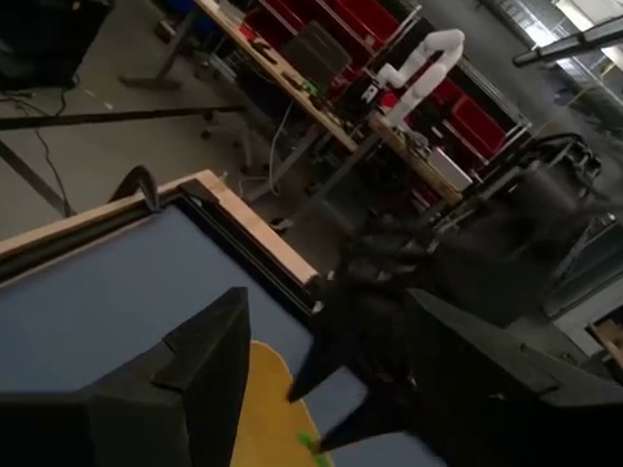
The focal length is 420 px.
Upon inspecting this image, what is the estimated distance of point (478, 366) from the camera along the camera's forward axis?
72mm

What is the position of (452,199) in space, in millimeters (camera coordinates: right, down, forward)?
(836, -205, 2546)

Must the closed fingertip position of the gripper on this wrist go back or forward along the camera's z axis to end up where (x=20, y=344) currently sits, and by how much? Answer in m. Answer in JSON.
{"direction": "forward", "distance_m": 0.237}

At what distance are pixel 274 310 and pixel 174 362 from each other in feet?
1.937

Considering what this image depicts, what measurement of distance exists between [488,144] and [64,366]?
411.0 cm

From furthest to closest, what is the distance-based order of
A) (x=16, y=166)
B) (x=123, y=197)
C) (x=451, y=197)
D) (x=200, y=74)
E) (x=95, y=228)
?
(x=200, y=74) → (x=451, y=197) → (x=16, y=166) → (x=123, y=197) → (x=95, y=228)

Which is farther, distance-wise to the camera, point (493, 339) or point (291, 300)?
point (291, 300)

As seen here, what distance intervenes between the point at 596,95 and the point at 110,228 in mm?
5060

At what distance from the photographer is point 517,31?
4310 mm

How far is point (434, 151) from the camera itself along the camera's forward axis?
2.607 m

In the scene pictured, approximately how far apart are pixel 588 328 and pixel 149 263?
17.812 feet

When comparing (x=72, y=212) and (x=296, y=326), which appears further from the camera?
(x=72, y=212)

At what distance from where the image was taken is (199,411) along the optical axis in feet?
0.213

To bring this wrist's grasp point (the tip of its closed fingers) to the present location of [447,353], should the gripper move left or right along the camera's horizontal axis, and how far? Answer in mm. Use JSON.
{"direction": "right", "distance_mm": 22}

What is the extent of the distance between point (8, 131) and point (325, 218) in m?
2.259

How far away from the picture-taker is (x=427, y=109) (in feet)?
9.867

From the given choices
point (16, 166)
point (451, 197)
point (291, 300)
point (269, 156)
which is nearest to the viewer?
point (291, 300)

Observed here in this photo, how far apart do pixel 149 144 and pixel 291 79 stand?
38.38 inches

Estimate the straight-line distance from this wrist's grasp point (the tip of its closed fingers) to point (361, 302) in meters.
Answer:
0.181

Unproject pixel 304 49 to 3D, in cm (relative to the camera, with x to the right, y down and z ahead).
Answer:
(-5.8, -136.8, 313.2)

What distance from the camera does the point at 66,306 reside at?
403mm

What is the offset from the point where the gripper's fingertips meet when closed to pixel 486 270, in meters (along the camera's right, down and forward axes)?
(0.097, 0.002, 0.141)

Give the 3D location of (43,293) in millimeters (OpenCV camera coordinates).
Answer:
(-263, 59, 396)

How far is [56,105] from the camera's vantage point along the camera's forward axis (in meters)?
2.089

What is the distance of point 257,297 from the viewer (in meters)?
0.639

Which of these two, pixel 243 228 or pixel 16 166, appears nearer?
pixel 243 228

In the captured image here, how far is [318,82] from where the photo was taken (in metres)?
3.080
